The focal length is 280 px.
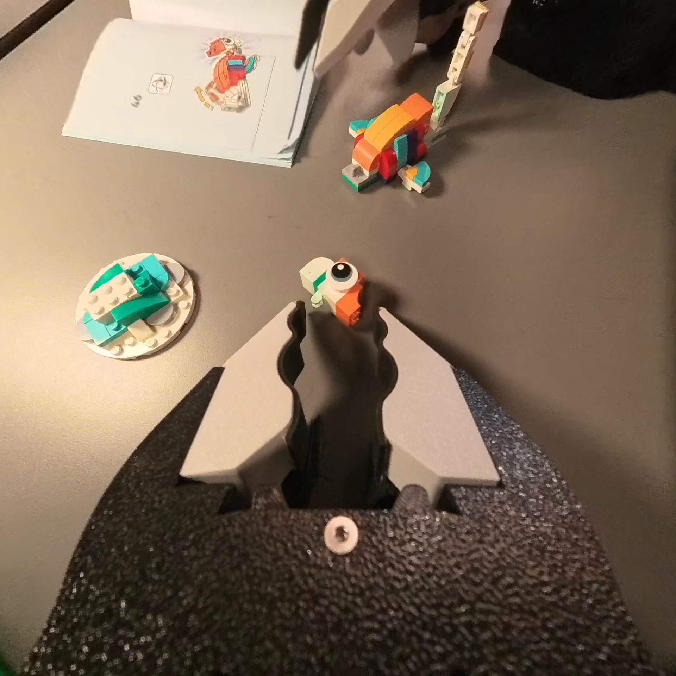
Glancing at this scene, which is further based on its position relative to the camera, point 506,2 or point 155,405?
point 506,2

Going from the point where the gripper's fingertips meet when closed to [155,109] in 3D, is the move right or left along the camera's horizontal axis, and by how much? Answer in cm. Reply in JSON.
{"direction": "left", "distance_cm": 13.2}

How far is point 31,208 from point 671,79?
18.12 inches

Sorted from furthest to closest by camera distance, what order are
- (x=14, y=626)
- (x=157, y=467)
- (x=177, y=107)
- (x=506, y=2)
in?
(x=506, y=2), (x=177, y=107), (x=14, y=626), (x=157, y=467)

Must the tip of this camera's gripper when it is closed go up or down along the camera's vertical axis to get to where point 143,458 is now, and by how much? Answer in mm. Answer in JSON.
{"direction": "down", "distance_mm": 43}

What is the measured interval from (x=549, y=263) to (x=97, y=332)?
9.84 inches

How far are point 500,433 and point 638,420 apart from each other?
4.81 inches

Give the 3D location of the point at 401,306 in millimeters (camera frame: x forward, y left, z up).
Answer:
(158, -35, 18)

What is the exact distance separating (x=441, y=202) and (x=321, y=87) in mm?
137

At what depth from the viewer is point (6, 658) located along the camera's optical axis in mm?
111

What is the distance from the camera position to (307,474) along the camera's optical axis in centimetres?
13.1

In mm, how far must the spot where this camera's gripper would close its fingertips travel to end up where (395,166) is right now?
99

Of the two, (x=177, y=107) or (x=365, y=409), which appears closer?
(x=365, y=409)

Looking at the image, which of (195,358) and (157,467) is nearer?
(157,467)

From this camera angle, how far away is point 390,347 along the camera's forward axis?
0.338ft

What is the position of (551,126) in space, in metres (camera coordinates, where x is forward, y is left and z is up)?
(0.200, -0.151, 0.150)

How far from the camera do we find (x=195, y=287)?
0.164 m

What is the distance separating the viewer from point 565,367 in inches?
5.72

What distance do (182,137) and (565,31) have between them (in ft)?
0.934

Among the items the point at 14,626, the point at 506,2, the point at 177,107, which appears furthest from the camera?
the point at 506,2

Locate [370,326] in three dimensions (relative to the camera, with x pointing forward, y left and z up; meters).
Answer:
(0.154, -0.018, 0.006)

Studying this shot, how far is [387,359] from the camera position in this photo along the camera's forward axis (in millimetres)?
100

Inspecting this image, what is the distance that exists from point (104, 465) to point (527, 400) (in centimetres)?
20.6

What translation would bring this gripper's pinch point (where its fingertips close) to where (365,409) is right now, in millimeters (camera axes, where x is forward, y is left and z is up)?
(-12, -13, -51)

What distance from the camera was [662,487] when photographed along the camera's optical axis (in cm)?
12.7

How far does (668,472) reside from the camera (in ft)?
0.422

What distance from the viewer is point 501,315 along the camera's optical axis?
0.155 m
